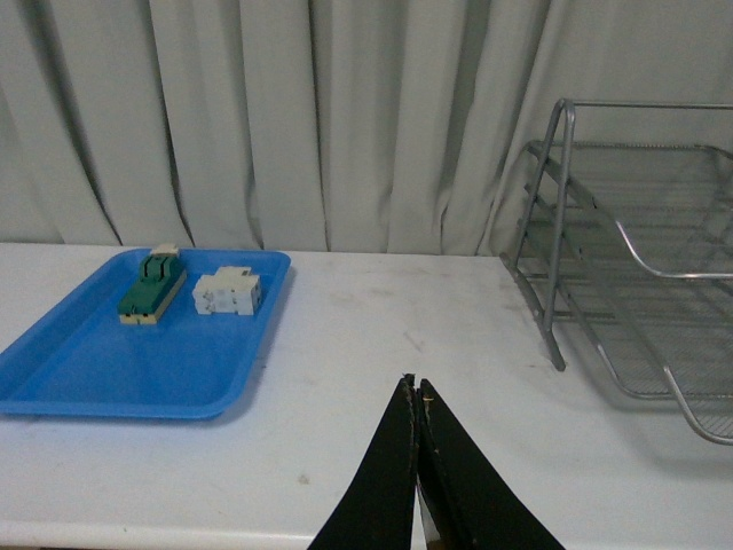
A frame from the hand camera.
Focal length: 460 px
In the actual world, point x=238, y=285 is how far from point x=724, y=243?
0.669 meters
In the actual world, point x=206, y=334 is how far from point x=284, y=167?
0.266 meters
In the actual world, point x=726, y=151 is how far from point x=402, y=189?
0.446 meters
Is point x=284, y=167 or is point x=206, y=334 the farther one from the camera?
Point x=284, y=167
Which one's nearer, point x=238, y=285 or point x=402, y=189?
Point x=238, y=285
